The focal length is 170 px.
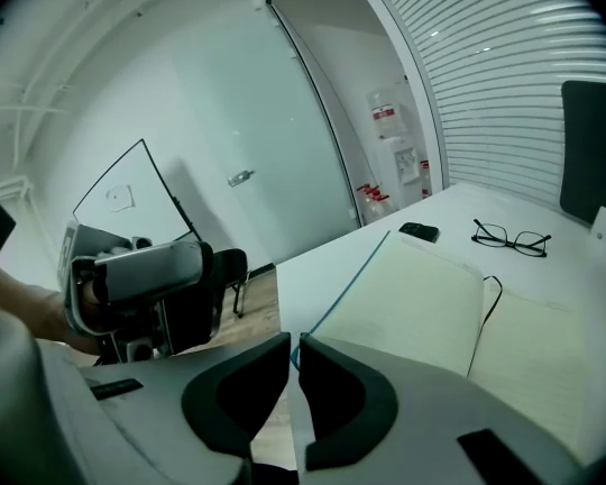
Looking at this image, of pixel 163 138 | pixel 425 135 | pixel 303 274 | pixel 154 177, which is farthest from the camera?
pixel 163 138

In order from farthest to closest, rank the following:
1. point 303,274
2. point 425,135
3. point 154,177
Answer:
point 154,177 > point 425,135 > point 303,274

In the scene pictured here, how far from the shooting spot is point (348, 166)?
1.317 m

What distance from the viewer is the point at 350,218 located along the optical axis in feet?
4.931

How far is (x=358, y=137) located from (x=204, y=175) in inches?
57.75

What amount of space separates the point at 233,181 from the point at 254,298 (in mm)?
1089

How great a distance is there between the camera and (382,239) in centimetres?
32.0

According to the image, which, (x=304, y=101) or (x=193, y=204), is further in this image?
(x=193, y=204)

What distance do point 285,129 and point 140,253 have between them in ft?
4.418

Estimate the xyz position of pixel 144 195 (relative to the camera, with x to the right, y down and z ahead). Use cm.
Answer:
(-128.6, -38.7, 104.2)

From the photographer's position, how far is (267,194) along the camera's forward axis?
1300 millimetres

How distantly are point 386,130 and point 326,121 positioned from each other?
0.624 meters

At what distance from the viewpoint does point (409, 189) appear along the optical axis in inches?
58.17

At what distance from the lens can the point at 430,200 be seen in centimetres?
37.7

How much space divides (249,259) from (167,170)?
121.0cm

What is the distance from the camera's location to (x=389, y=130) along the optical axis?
4.265 feet

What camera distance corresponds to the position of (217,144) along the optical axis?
1.081 meters

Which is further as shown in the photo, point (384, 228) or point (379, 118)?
point (379, 118)

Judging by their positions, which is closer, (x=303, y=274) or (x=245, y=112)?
(x=303, y=274)

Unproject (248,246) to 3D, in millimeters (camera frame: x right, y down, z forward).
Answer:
(-560, 39, 1693)

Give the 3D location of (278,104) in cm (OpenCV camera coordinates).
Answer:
(-16.9, -100.6, 103.6)

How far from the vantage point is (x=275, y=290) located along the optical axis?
1.580 meters

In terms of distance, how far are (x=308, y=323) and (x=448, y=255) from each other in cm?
24.1
